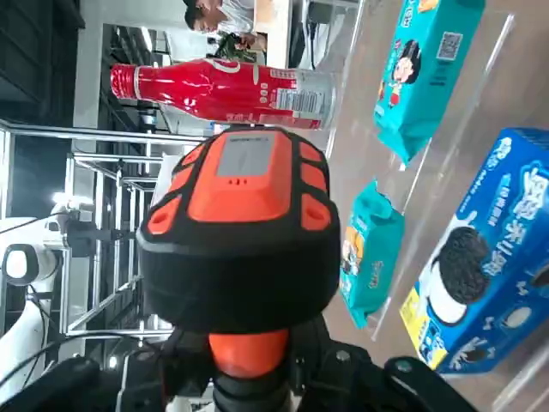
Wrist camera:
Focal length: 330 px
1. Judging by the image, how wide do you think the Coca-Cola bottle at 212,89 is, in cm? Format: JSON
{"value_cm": 4.9}
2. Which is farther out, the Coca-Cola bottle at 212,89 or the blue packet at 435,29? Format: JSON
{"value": "Coca-Cola bottle"}
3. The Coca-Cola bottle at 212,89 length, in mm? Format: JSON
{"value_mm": 186}
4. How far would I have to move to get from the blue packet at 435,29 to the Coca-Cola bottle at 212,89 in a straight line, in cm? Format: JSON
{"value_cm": 16.7}
